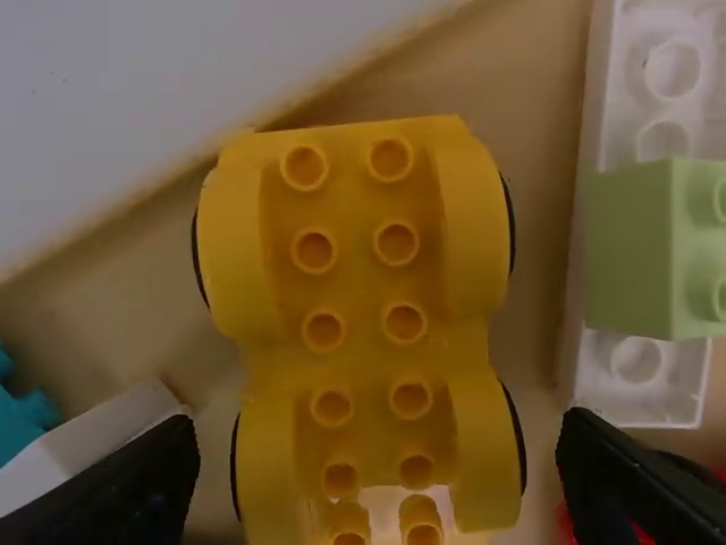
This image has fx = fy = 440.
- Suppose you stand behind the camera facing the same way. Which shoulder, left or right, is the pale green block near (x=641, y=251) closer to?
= right
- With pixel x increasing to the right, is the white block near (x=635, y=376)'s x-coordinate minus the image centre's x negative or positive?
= positive
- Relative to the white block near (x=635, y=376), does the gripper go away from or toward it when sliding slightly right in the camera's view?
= toward
